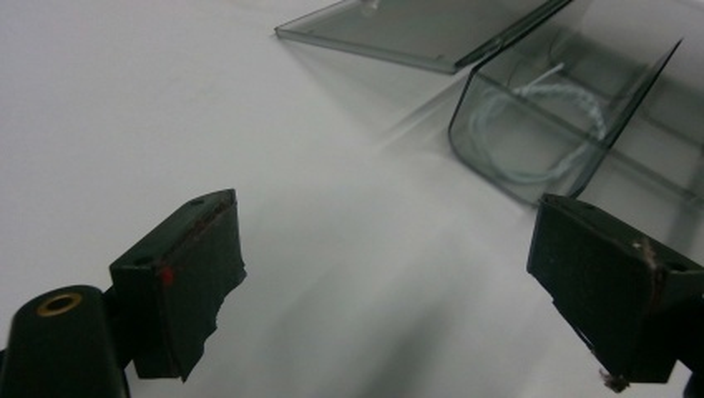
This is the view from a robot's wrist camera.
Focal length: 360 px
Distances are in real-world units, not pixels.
What distance is there between pixel 253,377 and pixel 188,344? Reply in plain English.

approx 5.2 centimeters

How much larger is the depth of pixel 303,103 than that of pixel 660,320? Reply in plain English.

By about 12.6 centimeters.

What's the camera depth reading for pixel 253,377? Reply in plain English.

It's 11.1 centimeters away.

Pixel 53,198 or pixel 236,50, which one's closer? Reply in plain English.

Pixel 53,198 is in front.

Is pixel 381,254 further back in the scene than the box at 573,106?

no

Now find how far the box at 573,106 is from pixel 53,198. Reply in plain English.

Just about 26.3 centimeters.

